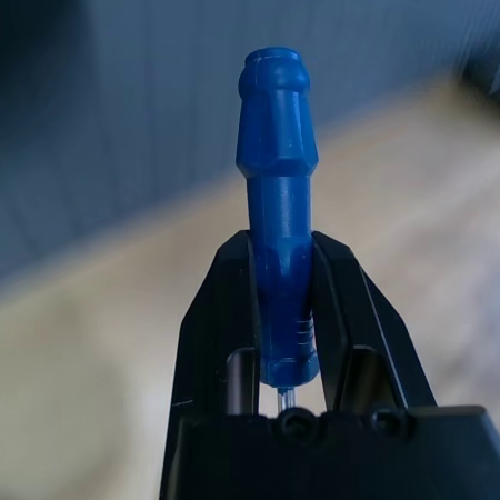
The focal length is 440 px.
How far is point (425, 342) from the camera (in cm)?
26.8
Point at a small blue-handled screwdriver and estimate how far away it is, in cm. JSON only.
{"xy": [277, 189], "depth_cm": 11.1}
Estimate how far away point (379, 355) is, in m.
0.083
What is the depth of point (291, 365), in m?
0.118
